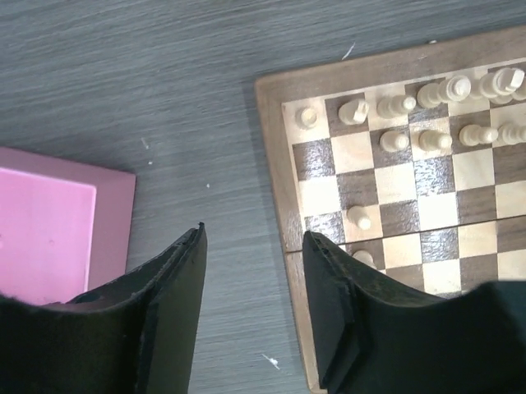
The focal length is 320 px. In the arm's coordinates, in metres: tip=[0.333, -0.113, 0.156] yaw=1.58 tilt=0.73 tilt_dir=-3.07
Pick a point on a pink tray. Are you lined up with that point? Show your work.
Pink tray: pixel (66, 209)
Going straight down, the gripper lands at: (266, 195)
Gap right in the picture ≈ -0.186 m
Gap up in the picture ≈ -0.014 m
Picture right, in the arm's axes = (cos(yaw), sin(yaw)) = (cos(1.58), sin(1.58)) = (-0.009, 1.000)
Picture up, in the arm's axes = (-sin(yaw), cos(yaw)) = (-1.000, -0.009)
Move = gap right × picture right + gap up × picture up = -0.186 × (-0.009, 1.000) + (-0.014) × (-1.000, -0.009) = (0.016, -0.186) m
Target = tip + move = (0.333, -0.113) + (0.016, -0.186) = (0.349, -0.299) m
Distance to move = √(0.016² + (-0.186)²) = 0.187 m
Lined up (within 0.02 m)? 0.187 ≥ 0.02, so no
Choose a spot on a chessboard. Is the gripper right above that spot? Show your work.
Chessboard: pixel (445, 234)
Going straight down, the gripper lands at: (266, 195)
Gap right in the picture ≈ 0.146 m
Gap up in the picture ≈ -0.027 m
Picture right, in the arm's axes = (cos(yaw), sin(yaw)) = (cos(1.58), sin(1.58)) = (-0.009, 1.000)
Picture up, in the arm's axes = (-sin(yaw), cos(yaw)) = (-1.000, -0.009)
Move = gap right × picture right + gap up × picture up = 0.146 × (-0.009, 1.000) + (-0.027) × (-1.000, -0.009) = (0.026, 0.146) m
Target = tip + move = (0.333, -0.113) + (0.026, 0.146) = (0.359, 0.033) m
Distance to move = √(0.026² + 0.146²) = 0.148 m
Lined up (within 0.02 m)? 0.148 ≥ 0.02, so no
